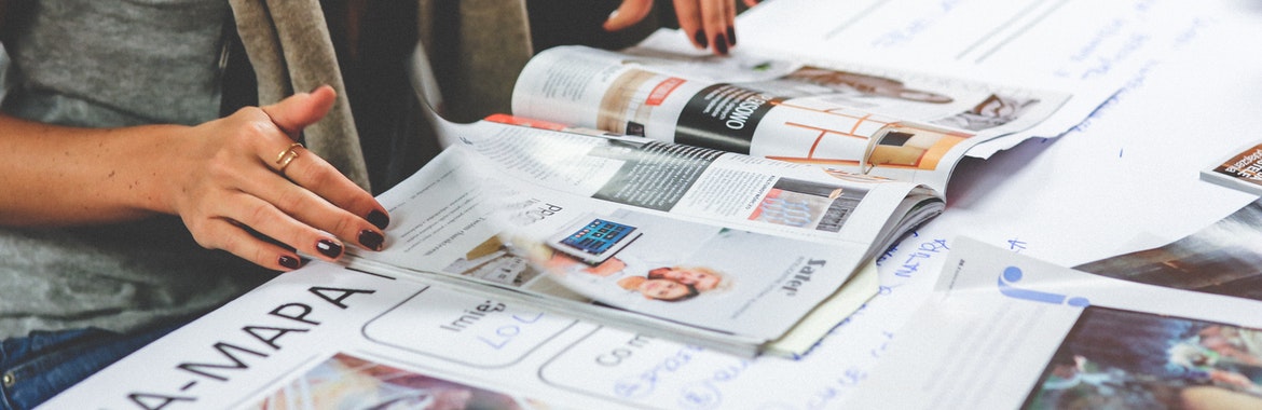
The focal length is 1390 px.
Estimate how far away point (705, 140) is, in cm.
89.4
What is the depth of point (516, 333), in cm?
69.8
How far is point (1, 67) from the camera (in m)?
0.908
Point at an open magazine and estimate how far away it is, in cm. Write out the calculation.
Location: (695, 188)
Edge pixels: (356, 254), (1062, 97)
Span in pixels = sqrt((1062 - 356)^2 + (254 - 97)^2) = 723 px
True span ≈ 43.0 cm
Depth = focal length * true span / span in pixels = 1390 * 43.0 / 723 = 82.7 cm
